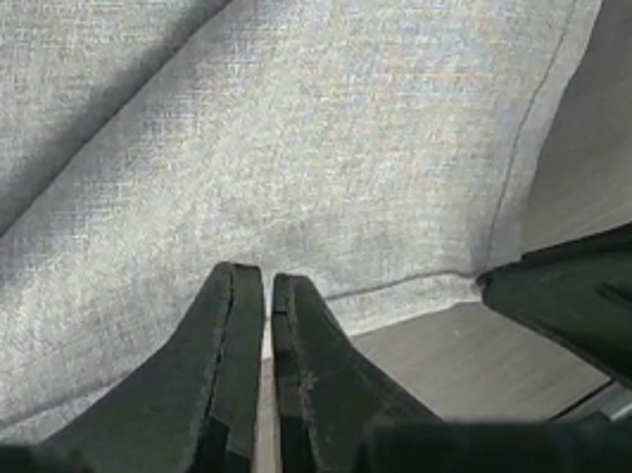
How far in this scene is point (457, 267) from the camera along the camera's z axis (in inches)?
12.75

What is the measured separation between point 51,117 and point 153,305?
60 mm

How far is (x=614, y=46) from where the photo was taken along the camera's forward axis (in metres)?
0.334

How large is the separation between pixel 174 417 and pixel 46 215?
131mm

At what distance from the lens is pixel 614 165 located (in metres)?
0.384

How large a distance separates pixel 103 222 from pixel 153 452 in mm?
139

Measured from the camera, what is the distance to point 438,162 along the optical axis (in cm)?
29.1

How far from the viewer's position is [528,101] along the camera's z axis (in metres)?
0.301

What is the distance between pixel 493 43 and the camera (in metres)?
0.275

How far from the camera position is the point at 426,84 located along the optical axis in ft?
0.880

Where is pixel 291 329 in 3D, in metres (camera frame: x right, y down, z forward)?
(-0.003, 0.011, 0.110)

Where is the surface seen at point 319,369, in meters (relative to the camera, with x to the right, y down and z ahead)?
(0.000, 0.014, 0.097)

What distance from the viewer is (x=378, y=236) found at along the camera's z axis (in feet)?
0.961

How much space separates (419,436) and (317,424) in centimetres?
4.8

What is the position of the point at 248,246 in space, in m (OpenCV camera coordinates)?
(-0.019, 0.002, 0.258)

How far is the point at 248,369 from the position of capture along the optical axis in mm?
98

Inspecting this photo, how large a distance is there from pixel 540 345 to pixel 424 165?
176 mm
